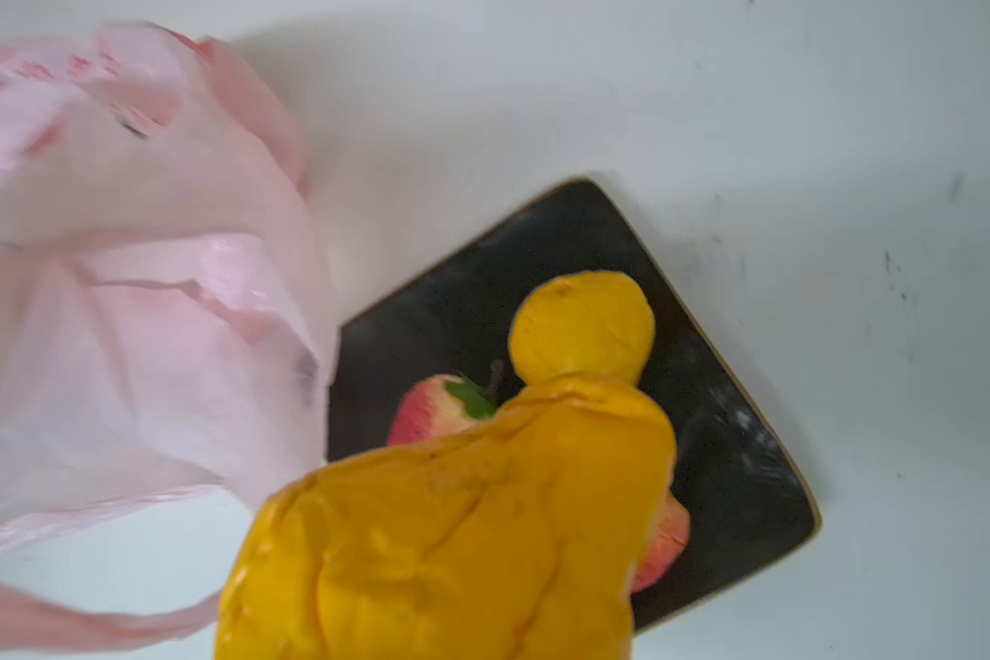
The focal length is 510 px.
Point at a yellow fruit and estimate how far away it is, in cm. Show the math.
Position in the image: (586, 320)
Edges: (511, 328), (654, 327)
Apparent span = √((654 − 511)² + (328 − 327)²) = 143 px
Real span ≈ 5.9 cm
Distance = focal length × real span / apparent span = 510 × 5.9 / 143 = 21.0 cm
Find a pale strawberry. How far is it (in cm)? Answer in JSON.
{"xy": [444, 402], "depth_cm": 24.1}
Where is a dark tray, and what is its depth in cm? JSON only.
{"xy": [438, 326], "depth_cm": 28.9}
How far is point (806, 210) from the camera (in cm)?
25.6
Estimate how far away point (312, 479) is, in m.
0.08
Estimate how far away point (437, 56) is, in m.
0.34
